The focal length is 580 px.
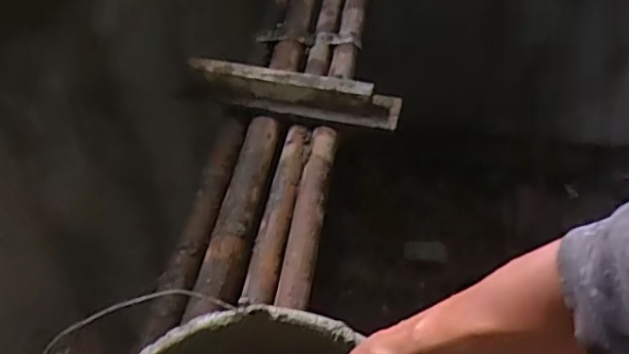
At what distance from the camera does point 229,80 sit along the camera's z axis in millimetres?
1129

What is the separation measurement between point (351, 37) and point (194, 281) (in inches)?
25.60

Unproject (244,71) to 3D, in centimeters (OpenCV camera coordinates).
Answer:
(-13.5, -20.4, 112.5)

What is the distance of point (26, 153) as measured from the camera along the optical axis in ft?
3.759

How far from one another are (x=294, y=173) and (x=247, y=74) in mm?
224

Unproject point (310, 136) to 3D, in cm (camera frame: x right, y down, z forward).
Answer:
(-0.7, -7.7, 111.0)

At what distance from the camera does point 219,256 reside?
0.940 m

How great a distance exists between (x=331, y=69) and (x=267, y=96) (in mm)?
248

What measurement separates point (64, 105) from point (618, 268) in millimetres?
1213

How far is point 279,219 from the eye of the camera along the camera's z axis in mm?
965

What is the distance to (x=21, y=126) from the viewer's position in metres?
1.125

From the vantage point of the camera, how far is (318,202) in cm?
97.0

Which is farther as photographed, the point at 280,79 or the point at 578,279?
the point at 280,79

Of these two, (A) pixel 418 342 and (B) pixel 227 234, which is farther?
(B) pixel 227 234

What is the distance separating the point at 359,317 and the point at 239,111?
1612 mm

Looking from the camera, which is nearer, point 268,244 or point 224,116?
point 268,244

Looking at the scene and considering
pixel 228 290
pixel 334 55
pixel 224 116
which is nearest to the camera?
pixel 228 290

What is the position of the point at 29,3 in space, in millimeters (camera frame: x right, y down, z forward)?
(-547, -333, 1120)

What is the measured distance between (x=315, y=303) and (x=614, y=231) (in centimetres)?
219.4

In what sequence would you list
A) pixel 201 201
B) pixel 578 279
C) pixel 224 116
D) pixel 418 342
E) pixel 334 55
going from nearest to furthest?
1. pixel 578 279
2. pixel 418 342
3. pixel 201 201
4. pixel 224 116
5. pixel 334 55

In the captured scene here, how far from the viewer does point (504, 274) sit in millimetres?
380

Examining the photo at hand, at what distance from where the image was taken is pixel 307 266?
0.924 meters

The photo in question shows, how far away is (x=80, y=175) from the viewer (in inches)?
51.67
